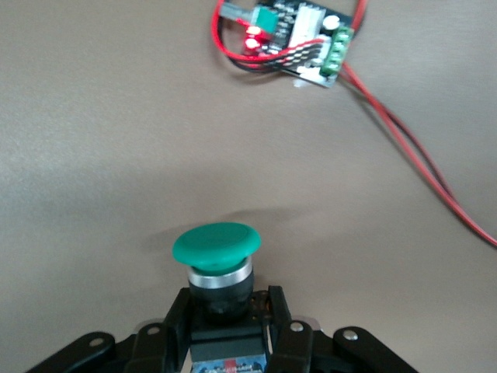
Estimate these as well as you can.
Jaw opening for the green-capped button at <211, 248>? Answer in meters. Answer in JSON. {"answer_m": 0.041}
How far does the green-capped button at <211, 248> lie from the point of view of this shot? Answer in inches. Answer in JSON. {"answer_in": 5.5}
